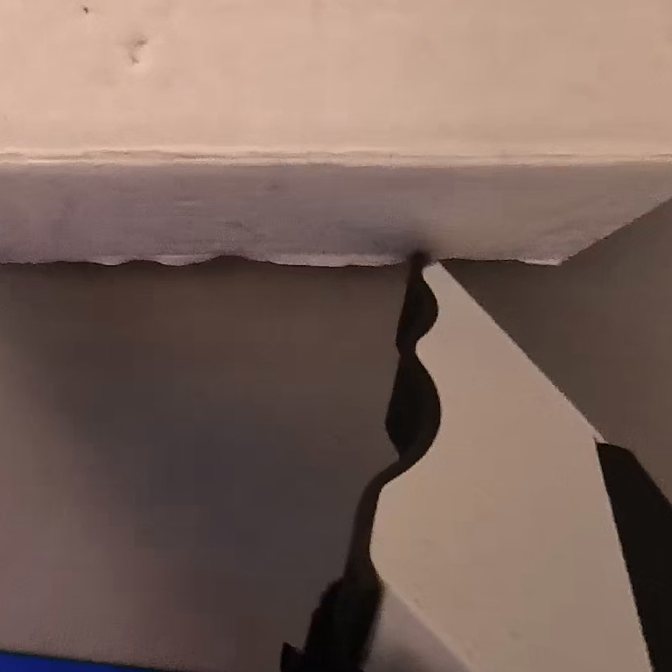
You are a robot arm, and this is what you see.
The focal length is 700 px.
| depth at the point at [130, 144] | 8.9 cm |
| depth at the point at [443, 363] | 10.7 cm |
| depth at the point at [379, 398] | 18.9 cm |
